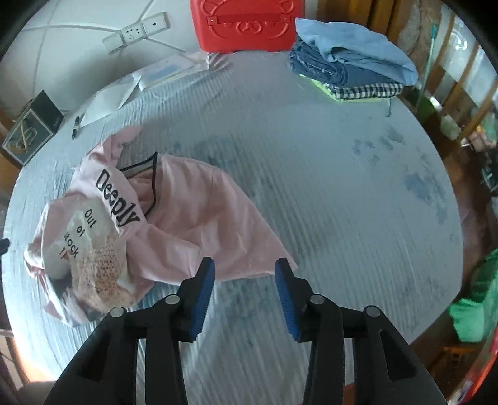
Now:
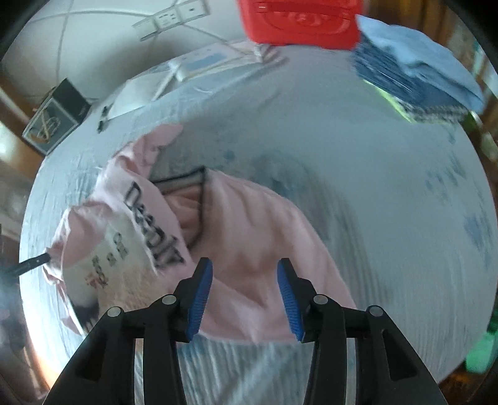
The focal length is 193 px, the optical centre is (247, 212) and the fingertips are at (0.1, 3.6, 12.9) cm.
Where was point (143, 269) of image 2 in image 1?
[109, 231]
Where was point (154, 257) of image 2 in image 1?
[117, 219]
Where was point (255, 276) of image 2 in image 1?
[195, 227]
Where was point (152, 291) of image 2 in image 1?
[115, 245]
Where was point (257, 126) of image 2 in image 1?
[201, 121]
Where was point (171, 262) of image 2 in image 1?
[130, 221]
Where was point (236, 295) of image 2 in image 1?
[178, 241]
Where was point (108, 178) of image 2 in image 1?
[83, 171]
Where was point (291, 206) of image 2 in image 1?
[221, 173]
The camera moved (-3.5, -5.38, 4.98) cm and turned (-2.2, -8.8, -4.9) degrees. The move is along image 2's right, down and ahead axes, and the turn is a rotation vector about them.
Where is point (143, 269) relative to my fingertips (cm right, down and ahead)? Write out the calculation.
Match in image 1: (109, 231)
Lens distortion: too large to triangulate
Depth ≈ 17.0 cm
Right of the camera ≈ -10.6 cm
Down from the camera ≈ 5.8 cm
Offset = (right, down, depth) − fingertips = (-10.6, 5.8, 17.0) − (0.1, 3.6, 12.9) = (-10.7, 2.2, 4.1) cm
Is that point where the fingertips would close? no
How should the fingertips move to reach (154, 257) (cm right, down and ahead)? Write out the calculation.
Match in image 1: (117, 219)
Lens distortion: too large to triangulate
Depth ≈ 17.2 cm
Right of the camera ≈ -9.2 cm
Down from the camera ≈ 4.4 cm
Offset = (right, down, depth) − fingertips = (-9.2, 4.4, 17.2) − (0.1, 3.6, 12.9) = (-9.3, 0.8, 4.3) cm
Is that point where the fingertips would close? no
